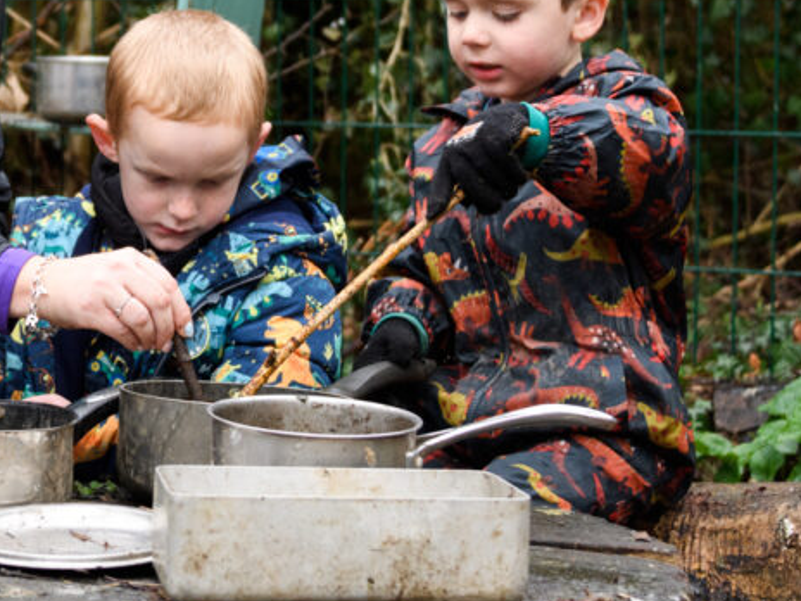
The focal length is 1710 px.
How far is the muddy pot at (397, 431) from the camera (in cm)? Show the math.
Edges: (212, 431), (614, 431)
Real size ≈ 36.5 cm
Size in the image = 614 - 212 = 402 px
Distance = focal length · real size / size in the image = 1710 · 36.5 / 402 = 155.3 cm
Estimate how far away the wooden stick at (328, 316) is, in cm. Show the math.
Edges: (240, 395), (428, 220)
Real size ≈ 28.1 cm
Size in the image = √((428 - 240)² + (395 - 220)²) = 257 px
Distance = focal length · real size / size in the image = 1710 · 28.1 / 257 = 187.0 cm
